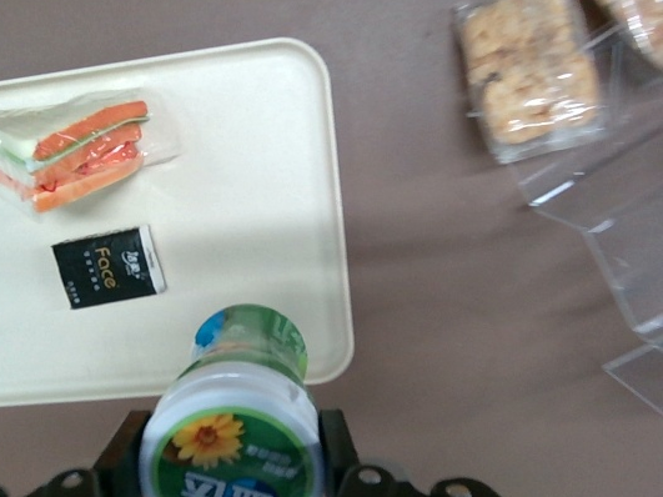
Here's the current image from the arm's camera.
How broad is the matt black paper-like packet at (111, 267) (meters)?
Looks like 0.051m.

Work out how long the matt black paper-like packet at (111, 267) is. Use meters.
0.075m end to end.

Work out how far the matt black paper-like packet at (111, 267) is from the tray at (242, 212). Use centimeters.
roughly 10.9cm

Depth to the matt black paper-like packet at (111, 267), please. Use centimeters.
It's roughly 36.7cm from the lens.

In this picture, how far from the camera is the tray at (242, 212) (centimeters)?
Depth: 37.8cm.

